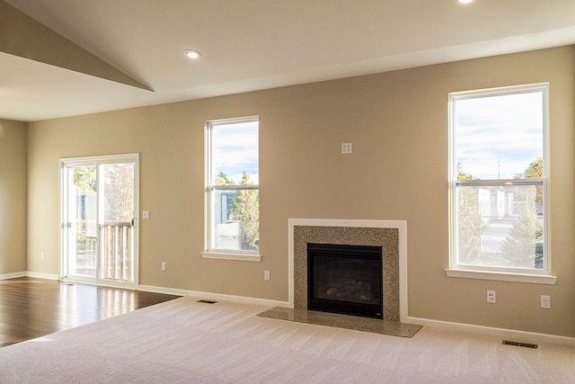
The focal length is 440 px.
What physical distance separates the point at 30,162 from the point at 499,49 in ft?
24.5

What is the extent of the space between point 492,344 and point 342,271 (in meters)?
1.71

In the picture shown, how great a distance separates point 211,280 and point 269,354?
7.73 ft

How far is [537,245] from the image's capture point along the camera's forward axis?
417 cm

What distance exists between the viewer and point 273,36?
4215 mm

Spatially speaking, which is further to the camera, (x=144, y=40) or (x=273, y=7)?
(x=144, y=40)

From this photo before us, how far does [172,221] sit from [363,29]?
12.3ft

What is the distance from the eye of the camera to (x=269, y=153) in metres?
5.52

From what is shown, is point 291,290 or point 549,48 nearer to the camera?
point 549,48

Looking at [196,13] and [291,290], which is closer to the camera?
[196,13]

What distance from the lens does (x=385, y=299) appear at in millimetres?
4766

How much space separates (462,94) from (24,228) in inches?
290

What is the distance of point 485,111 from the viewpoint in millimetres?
4438

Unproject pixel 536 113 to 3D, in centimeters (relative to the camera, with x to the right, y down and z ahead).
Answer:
(236, -74, 421)

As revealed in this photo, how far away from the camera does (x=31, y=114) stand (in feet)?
23.2

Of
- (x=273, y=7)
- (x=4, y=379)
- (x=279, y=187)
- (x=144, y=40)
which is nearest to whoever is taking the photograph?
(x=4, y=379)

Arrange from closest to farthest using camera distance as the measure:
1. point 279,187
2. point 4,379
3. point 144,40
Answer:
point 4,379
point 144,40
point 279,187

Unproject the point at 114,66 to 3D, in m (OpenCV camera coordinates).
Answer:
(-1.99, -1.45, 5.12)

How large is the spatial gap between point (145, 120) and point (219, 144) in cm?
131

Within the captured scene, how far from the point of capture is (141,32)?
173 inches

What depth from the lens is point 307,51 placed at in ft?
14.4

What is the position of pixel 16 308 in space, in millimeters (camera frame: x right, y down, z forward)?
(-3250, 1401, 5324)

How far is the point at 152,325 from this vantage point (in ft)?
15.2
